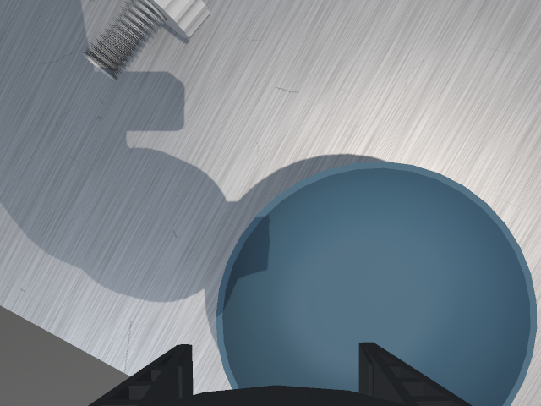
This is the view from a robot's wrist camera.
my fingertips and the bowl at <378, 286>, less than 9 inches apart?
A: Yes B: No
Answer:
A: Yes
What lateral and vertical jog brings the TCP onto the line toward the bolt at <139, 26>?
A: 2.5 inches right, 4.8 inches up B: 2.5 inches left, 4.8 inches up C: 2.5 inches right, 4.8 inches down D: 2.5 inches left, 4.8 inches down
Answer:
B: 2.5 inches left, 4.8 inches up
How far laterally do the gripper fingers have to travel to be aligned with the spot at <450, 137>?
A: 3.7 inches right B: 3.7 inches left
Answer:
A: 3.7 inches right
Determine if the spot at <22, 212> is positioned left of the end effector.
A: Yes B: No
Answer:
A: Yes
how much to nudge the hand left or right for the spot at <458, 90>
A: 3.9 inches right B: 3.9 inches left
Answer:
A: 3.9 inches right
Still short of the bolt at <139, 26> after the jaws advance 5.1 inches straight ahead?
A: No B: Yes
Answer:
A: No
